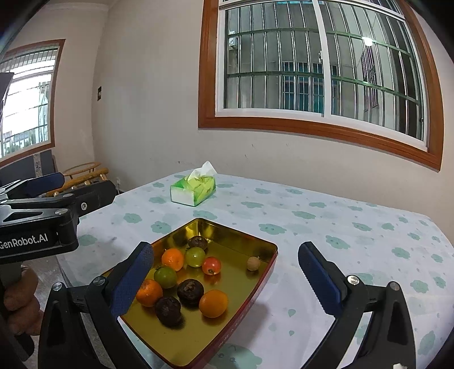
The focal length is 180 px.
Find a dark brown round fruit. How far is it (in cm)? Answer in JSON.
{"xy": [189, 291], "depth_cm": 20.8}
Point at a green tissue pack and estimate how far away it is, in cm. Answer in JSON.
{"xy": [196, 187], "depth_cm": 51.0}
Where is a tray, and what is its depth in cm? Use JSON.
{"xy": [202, 341], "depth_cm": 15.6}
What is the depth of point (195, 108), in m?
1.018
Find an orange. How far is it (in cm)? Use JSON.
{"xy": [213, 303], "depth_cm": 18.6}
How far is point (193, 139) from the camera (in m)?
1.105
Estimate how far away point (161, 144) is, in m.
1.265
